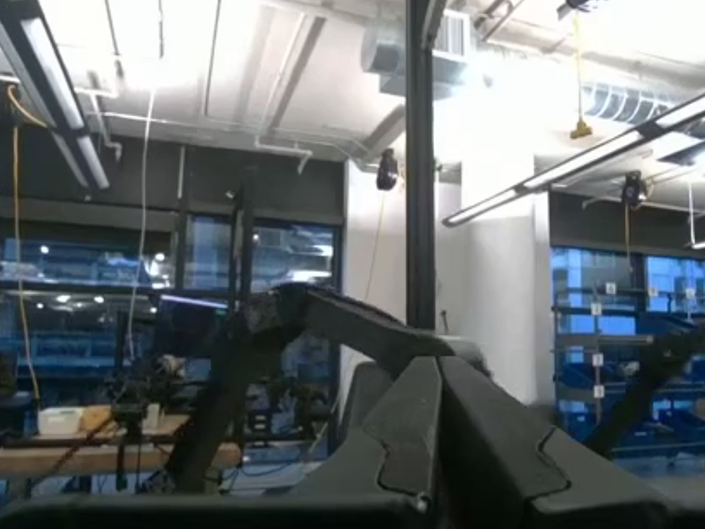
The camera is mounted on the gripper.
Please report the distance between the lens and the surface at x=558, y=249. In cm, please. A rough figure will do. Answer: 500
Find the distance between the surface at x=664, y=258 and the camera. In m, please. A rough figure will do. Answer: 5.20
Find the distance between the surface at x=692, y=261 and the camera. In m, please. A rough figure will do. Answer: 5.24
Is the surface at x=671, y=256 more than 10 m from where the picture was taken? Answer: no
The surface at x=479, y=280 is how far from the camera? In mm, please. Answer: 4580
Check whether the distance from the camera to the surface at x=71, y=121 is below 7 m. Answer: yes
